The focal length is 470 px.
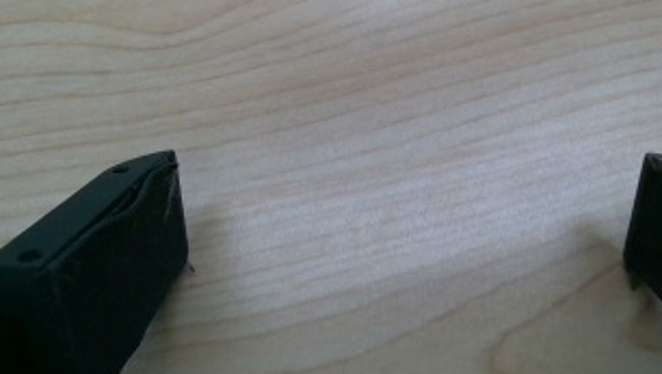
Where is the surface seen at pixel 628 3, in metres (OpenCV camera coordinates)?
(0.080, -0.049, 0.119)

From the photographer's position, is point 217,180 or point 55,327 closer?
point 55,327

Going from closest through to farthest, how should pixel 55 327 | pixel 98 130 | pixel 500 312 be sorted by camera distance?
1. pixel 55 327
2. pixel 500 312
3. pixel 98 130

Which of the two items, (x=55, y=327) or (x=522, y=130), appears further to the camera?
(x=522, y=130)

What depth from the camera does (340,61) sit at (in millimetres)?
116

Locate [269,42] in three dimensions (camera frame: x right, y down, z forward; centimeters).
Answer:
(-1.6, -3.7, 12.0)

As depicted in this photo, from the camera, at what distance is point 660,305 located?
0.091 meters

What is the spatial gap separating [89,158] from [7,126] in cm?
2.3

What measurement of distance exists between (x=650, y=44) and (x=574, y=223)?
0.183ft

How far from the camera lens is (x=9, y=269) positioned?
0.191 ft

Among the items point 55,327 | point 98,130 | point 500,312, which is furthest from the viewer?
point 98,130

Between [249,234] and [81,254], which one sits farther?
[249,234]

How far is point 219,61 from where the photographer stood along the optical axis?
0.388ft

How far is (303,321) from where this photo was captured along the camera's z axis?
94 mm

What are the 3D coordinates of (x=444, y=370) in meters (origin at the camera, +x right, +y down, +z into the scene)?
(0.022, 0.035, 0.089)

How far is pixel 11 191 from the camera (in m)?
0.108

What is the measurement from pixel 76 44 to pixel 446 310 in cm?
11.1

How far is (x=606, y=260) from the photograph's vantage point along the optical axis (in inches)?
3.72

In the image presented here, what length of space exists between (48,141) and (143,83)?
0.025m

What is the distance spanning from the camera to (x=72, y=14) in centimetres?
12.7

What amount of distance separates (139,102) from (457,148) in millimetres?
76

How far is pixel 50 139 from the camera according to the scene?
0.112 metres

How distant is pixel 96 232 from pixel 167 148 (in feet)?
0.155
